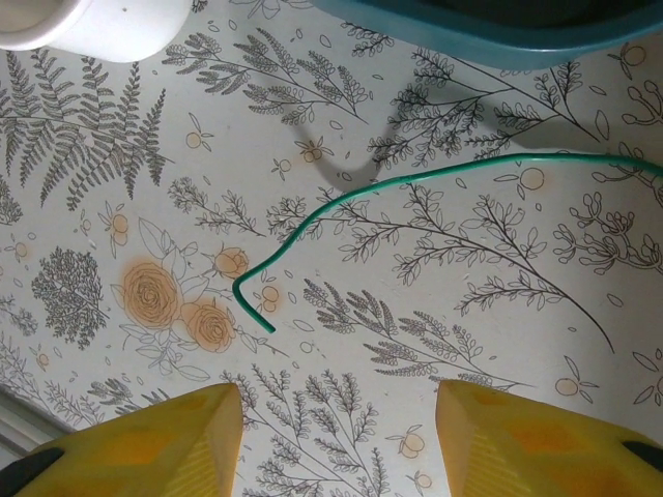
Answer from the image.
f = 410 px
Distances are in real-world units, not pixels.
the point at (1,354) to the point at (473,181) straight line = 31.6 centimeters
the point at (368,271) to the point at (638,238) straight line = 10.9 centimeters
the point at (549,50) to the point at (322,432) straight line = 18.9 centimeters
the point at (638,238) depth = 15.5 centimeters
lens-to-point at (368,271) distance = 18.8 centimeters
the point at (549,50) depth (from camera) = 9.9 centimeters
